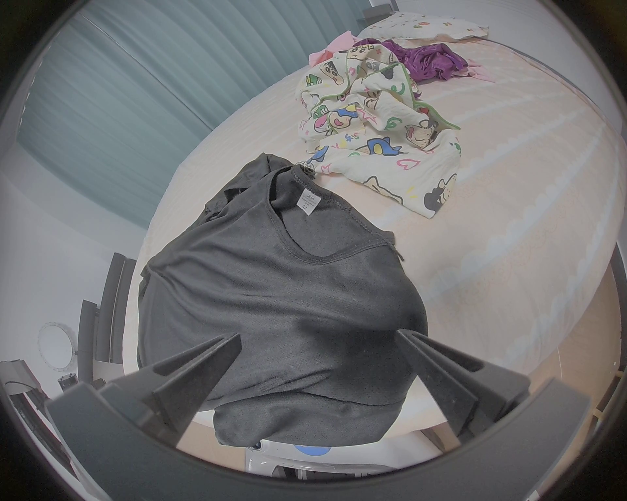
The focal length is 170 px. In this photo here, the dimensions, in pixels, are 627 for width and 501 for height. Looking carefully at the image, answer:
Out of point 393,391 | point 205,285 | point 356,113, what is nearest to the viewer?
point 393,391

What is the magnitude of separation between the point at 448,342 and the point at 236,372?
0.186 m

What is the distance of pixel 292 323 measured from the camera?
0.142 m

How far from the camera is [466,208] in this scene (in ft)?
0.378

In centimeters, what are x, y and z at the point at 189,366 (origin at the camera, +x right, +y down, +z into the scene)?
(-4.8, 4.5, 4.8)

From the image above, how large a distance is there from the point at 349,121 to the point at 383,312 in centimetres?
20.2

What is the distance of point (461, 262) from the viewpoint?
0.343 ft

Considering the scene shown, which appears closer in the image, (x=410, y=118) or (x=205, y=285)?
(x=410, y=118)

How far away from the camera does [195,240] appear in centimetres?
28.5

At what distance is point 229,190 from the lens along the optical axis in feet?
0.829

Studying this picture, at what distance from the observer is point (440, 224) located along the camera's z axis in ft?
0.403

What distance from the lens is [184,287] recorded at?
25.5 cm

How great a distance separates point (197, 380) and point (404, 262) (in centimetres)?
14.9

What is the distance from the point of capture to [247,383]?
0.395 ft

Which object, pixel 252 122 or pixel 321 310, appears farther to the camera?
pixel 252 122

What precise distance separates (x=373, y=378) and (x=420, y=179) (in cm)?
16.5

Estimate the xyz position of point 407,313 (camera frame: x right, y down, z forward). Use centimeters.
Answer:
(6.7, 4.4, 10.6)

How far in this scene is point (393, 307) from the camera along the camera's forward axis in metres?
0.110

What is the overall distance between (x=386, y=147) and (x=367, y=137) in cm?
2.6

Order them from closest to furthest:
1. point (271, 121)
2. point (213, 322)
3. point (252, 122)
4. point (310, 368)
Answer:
point (310, 368)
point (213, 322)
point (271, 121)
point (252, 122)

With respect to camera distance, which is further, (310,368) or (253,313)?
(253,313)

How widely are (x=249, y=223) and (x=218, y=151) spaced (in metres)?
0.496

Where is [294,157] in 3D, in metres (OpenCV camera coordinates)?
(-0.031, -0.153, 0.255)
